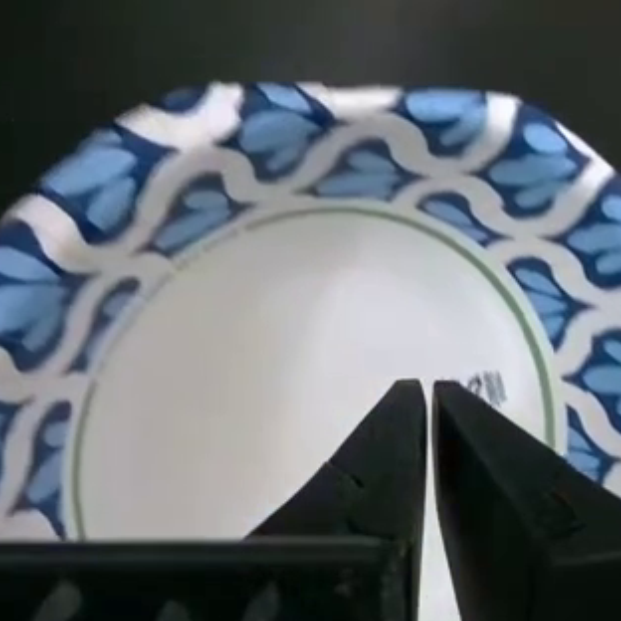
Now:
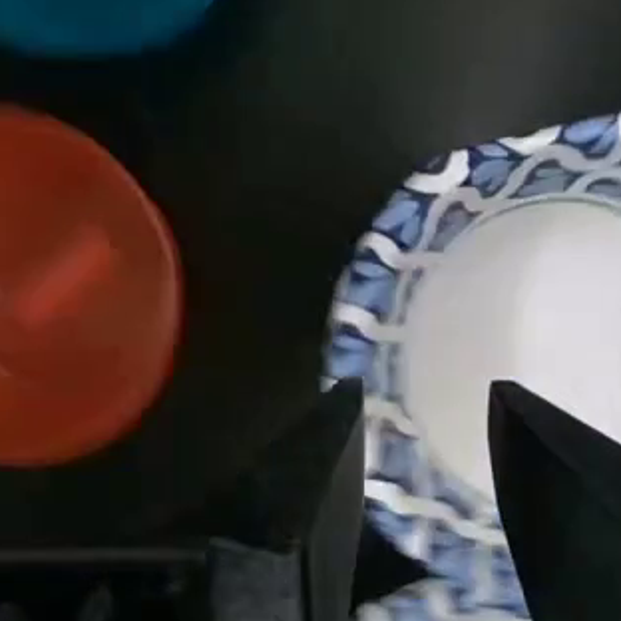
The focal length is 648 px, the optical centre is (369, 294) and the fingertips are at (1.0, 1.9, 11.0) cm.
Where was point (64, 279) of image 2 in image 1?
out of view
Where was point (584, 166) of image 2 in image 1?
[424, 165]
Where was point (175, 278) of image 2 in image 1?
out of view
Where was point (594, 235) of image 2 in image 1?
[418, 280]
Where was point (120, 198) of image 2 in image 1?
out of view
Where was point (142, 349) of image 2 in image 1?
out of view
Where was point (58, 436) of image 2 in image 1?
out of view
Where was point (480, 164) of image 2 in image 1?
[261, 115]
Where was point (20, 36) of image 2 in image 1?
out of view
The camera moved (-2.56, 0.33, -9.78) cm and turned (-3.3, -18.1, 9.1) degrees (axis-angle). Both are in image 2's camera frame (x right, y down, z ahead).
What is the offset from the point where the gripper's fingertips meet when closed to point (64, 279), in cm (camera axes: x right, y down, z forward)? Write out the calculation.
Match in image 1: out of view, so can't triangulate
Estimated depth ≈ 27.4 cm
Right of the camera = (x - centre x) * depth / focal length = (64 - 369) * 27.4 / 648 = -12.9 cm
Down from the camera = (y - centre y) * depth / focal length = (279 - 294) * 27.4 / 648 = -0.6 cm
From the fingertips = (right, down, depth) - fingertips = (-12.9, -0.6, 27.4) - (1.0, 1.9, 11.0) = (-13.9, -2.5, 16.4) cm
Would closing now pinch that exact spot? no
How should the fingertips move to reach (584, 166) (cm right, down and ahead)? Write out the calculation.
Match in image 1: (424, 165)
Lens distortion: small
Corrected for the turn = (424, 165) rotated by (3.3, 18.1, -9.1) degrees = (618, 89)
Shift in y = 89 - 166 = -77 px
Pixels from centre = 89 - 294 = -205 px
Depth = (focal length * move down - pixels from centre * move ahead) / shift = (648 * 0.33 - (-205) * (-9.78)) / (-77) = (213.84 - 2004.9) / (-77) = -1791.06 / (-77) = 23.3 cm
Right of the camera = (x - centre x) * depth / focal length = (584 - 369) * 23.3 / 648 = 7.7 cm
Down from the camera = (y - centre y) * depth / focal length = (166 - 294) * 23.3 / 648 = -4.6 cm
From the fingertips = (right, down, depth) - fingertips = (7.7, -4.6, 23.3) - (1.0, 1.9, 11.0) = (6.7, -6.5, 12.3) cm
Would closing now pinch that exact spot? no
